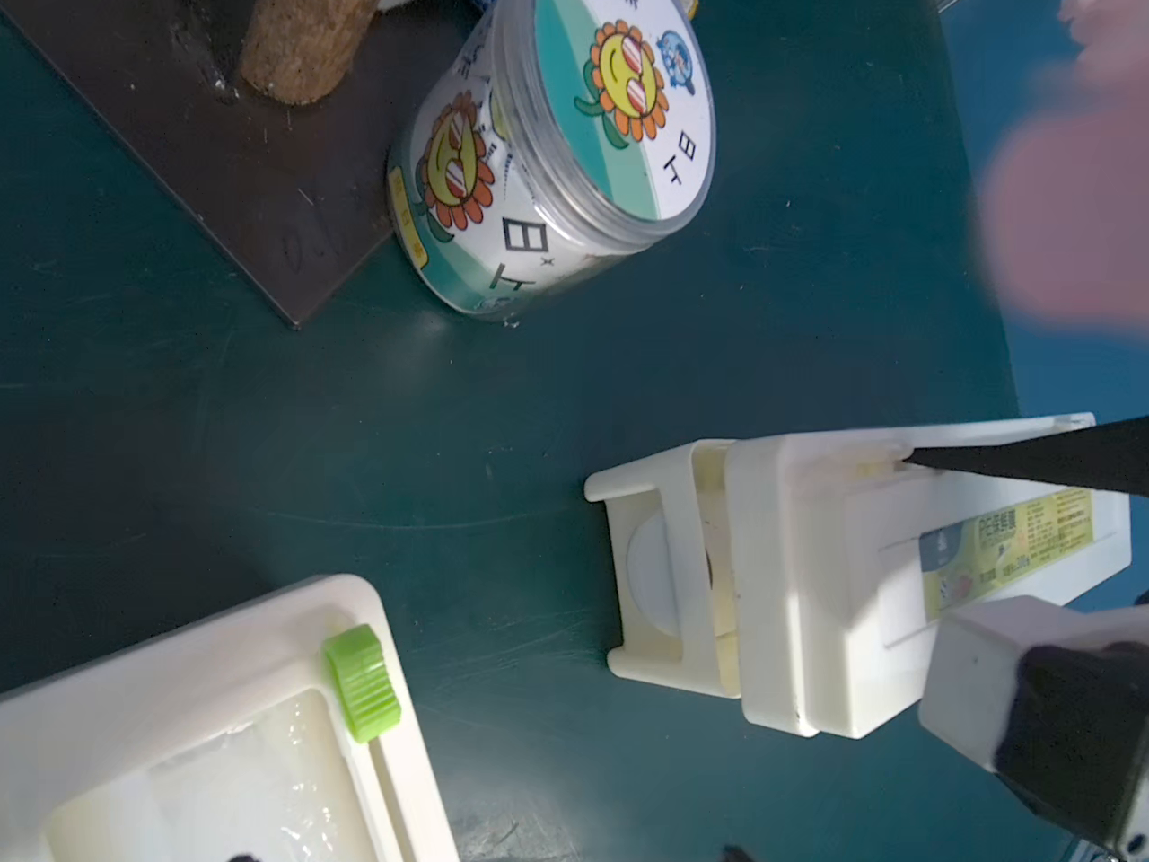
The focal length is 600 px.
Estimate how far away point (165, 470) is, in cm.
18.4
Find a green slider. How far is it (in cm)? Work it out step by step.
Pixel: (364, 681)
Edges: (345, 631), (381, 734)
Apparent size = √((381 − 345)² + (734 − 631)²) = 109 px
Physical size ≈ 2.2 cm
Depth = focal length × physical size / apparent size = 600 × 2.2 / 109 = 12.1 cm
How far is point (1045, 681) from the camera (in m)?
0.12
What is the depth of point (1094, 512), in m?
0.28
